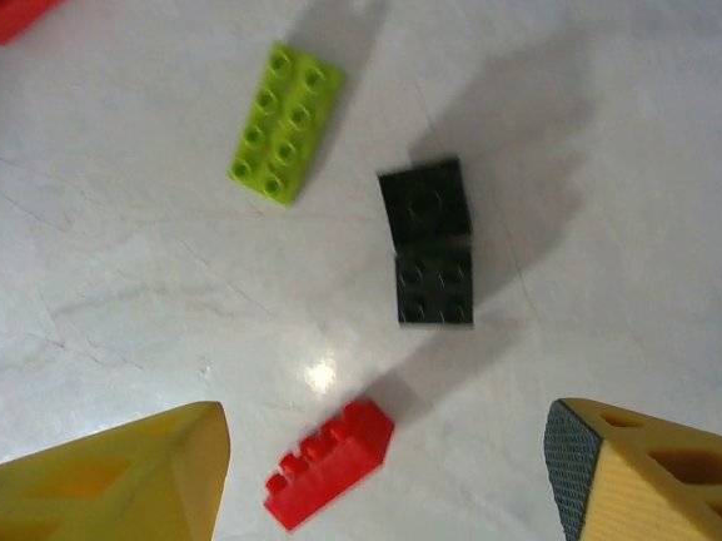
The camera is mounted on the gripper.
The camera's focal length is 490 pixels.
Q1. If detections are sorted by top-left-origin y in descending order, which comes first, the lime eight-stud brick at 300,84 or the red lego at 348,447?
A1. the red lego

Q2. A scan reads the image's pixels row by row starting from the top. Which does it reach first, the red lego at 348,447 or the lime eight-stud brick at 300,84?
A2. the lime eight-stud brick

